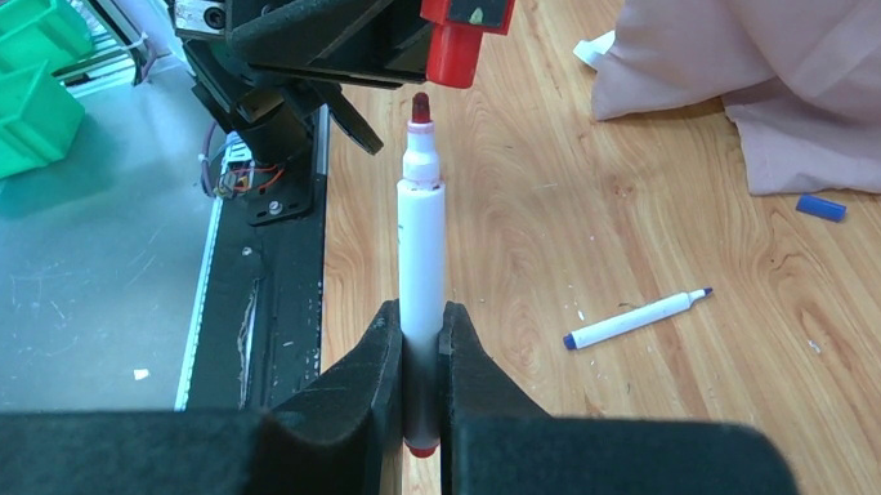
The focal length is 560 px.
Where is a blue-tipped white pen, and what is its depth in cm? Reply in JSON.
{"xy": [674, 304], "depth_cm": 39.3}
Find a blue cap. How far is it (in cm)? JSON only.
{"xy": [814, 205], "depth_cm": 41.0}
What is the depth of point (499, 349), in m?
0.417
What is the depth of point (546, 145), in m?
0.522
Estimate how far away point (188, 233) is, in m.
0.578
